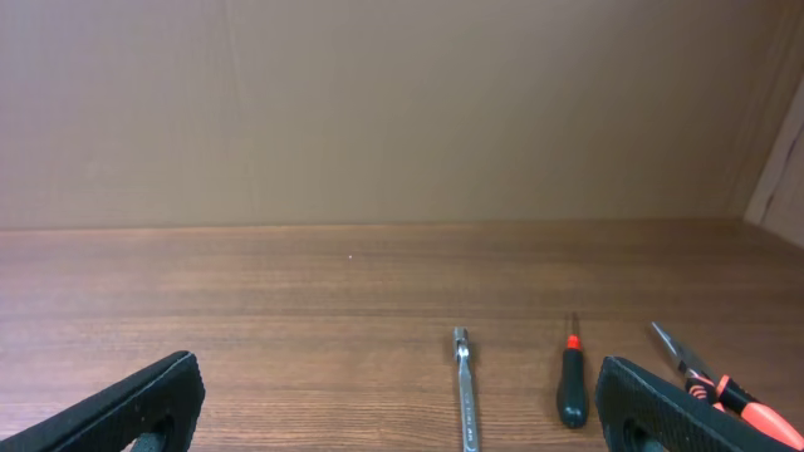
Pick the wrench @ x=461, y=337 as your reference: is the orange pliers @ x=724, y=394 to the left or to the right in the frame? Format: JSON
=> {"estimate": "right"}
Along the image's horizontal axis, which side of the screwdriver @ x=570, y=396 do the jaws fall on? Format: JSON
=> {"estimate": "left"}
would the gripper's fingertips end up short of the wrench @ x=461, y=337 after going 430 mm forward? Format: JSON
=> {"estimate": false}
